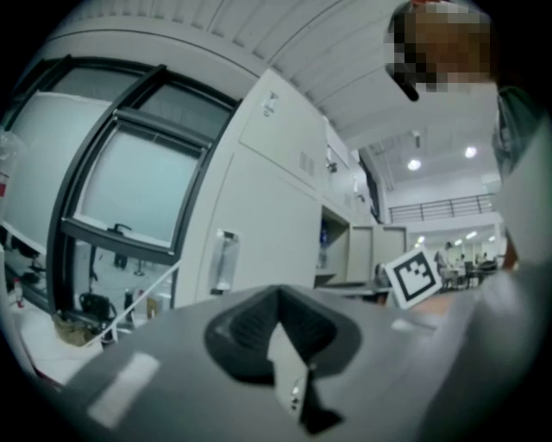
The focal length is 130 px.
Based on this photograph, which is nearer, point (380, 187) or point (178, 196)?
point (178, 196)

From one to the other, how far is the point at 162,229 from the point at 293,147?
2.779 ft

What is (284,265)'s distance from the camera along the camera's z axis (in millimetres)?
272

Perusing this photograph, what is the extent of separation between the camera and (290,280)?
278 millimetres

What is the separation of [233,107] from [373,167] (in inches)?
197.60

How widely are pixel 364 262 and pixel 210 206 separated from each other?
582mm

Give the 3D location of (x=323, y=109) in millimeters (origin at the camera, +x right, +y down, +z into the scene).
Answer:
(572, -1374, 1250)

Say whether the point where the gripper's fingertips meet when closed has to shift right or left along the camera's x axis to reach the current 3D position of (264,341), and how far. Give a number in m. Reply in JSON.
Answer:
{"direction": "left", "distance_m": 0.018}

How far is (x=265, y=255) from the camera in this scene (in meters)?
0.245

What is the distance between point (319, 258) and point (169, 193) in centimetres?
95.0

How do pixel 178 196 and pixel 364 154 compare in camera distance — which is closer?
pixel 178 196

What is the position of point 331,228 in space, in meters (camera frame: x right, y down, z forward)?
(0.271, 0.037, 0.619)

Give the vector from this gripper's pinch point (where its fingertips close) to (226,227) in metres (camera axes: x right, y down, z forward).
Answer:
(-0.091, -0.043, 0.094)

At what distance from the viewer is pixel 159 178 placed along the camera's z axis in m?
0.644

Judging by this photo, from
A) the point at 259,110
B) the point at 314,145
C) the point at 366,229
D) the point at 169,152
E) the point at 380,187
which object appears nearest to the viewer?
the point at 259,110

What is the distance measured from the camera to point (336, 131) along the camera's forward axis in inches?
58.26

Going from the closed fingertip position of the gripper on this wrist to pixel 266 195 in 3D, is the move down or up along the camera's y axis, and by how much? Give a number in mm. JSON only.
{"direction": "up", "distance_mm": 105}

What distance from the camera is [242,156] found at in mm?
234

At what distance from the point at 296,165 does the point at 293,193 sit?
3.41 inches

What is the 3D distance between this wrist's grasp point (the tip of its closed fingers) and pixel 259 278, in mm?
140

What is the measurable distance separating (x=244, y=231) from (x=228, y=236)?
0.102ft

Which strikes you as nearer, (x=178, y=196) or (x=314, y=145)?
(x=314, y=145)

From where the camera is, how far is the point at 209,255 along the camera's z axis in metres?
0.181

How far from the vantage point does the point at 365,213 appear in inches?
28.03

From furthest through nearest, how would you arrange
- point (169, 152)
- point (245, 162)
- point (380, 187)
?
point (380, 187) → point (169, 152) → point (245, 162)

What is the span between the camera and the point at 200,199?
0.597 feet

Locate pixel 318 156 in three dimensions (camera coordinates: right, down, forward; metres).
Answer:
(0.145, -0.225, 0.416)
